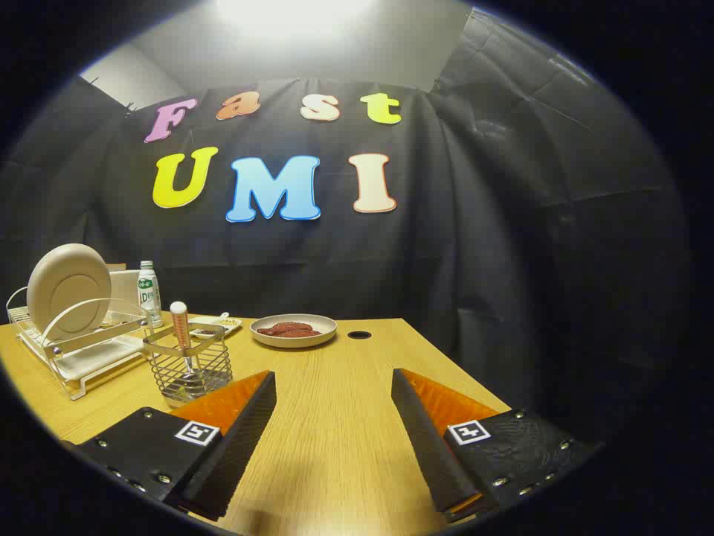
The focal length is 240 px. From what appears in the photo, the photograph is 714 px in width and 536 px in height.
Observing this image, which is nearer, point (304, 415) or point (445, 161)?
point (304, 415)

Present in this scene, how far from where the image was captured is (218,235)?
0.772m

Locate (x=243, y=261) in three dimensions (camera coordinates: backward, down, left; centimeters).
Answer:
(-78.7, -2.8, 39.5)

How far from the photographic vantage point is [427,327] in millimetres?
858

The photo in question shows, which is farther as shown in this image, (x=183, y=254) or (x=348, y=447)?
(x=183, y=254)

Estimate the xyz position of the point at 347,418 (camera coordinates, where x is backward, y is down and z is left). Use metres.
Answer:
(-0.205, 0.177, 0.006)

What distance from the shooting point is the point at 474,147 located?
0.763 metres

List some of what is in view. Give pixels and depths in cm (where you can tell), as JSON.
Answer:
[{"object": "white wire dish rack", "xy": [79, 350]}, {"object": "beige plate", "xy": [68, 290]}, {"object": "wooden table", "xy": [332, 447], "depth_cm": 15.5}, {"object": "bottle", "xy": [149, 294], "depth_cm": 45.3}, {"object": "wire basket", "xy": [187, 365]}, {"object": "small tray", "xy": [215, 324]}]

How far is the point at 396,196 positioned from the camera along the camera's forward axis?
3.013ft

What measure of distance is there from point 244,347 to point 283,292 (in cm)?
40.6

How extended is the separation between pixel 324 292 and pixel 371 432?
0.671m

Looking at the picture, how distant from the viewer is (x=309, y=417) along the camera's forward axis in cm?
20.4

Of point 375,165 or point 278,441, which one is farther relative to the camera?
point 375,165

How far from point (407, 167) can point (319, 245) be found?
1.714 feet

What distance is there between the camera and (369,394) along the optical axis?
0.256m

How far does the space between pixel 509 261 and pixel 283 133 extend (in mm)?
1020

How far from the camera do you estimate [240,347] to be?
0.411 m

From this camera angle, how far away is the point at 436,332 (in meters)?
0.838
